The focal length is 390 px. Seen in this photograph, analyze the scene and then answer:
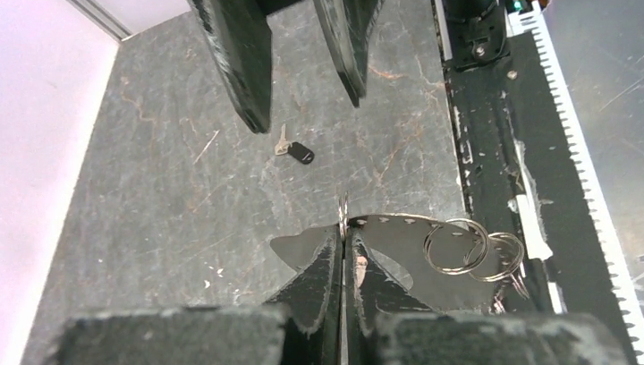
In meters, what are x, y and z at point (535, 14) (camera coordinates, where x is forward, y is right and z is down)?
(0.481, 0.276, -0.217)

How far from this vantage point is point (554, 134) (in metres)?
0.407

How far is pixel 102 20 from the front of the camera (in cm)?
91.5

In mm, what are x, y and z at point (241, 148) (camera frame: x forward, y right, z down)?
(614, -123, -53)

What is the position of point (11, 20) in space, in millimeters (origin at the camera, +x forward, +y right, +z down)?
(756, -571, -299)

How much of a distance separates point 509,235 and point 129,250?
555 millimetres

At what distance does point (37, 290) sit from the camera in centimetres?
68.4

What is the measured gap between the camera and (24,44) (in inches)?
30.28

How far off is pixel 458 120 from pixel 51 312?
69.3 centimetres

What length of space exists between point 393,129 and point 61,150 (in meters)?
0.663

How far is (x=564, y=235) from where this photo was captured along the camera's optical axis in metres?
0.363

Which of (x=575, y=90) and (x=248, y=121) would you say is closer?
(x=248, y=121)

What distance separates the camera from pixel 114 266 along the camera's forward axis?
627mm

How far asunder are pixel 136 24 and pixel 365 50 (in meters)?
0.988

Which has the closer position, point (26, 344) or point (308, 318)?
point (308, 318)

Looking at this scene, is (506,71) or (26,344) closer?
(506,71)

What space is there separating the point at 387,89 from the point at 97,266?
0.536m

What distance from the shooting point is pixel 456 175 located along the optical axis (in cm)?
44.1

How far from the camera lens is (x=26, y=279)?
0.687m

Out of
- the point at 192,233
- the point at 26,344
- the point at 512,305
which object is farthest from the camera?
the point at 26,344

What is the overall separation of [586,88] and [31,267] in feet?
2.897

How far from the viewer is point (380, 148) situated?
0.501m

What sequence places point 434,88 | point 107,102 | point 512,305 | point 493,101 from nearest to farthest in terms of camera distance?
point 512,305 < point 493,101 < point 434,88 < point 107,102
